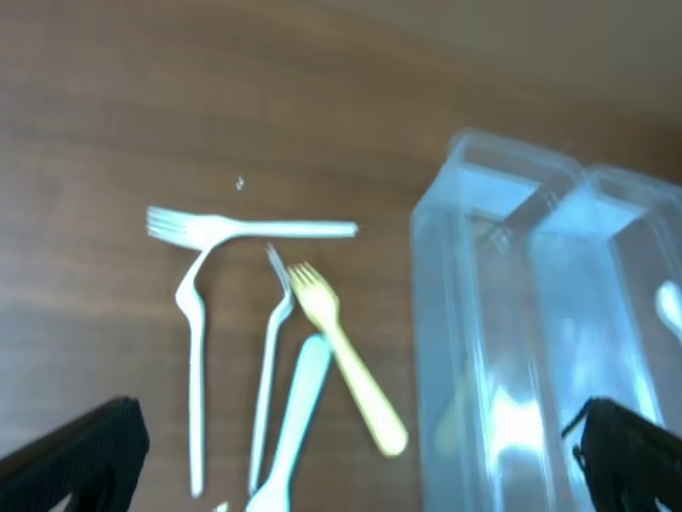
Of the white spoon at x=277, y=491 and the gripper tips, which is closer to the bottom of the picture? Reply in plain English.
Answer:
The white spoon at x=277, y=491 is nearer the bottom of the picture than the gripper tips.
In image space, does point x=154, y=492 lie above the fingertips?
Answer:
No.
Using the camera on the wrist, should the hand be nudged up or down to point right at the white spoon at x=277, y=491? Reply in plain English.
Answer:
Down, as the camera sees it.
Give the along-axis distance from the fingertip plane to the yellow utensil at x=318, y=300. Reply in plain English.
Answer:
Looks like 23.7 centimetres.
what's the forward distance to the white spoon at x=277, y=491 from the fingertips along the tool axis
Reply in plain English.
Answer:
About 12.6 centimetres along the axis.
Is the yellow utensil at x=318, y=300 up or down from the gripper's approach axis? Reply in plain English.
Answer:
It's down in the gripper's frame.
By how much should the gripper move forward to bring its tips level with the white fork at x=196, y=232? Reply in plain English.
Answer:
25.3 centimetres or so.
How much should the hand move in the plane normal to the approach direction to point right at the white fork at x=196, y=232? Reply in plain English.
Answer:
The gripper should go 13.0 centimetres to the left and 6.6 centimetres down.
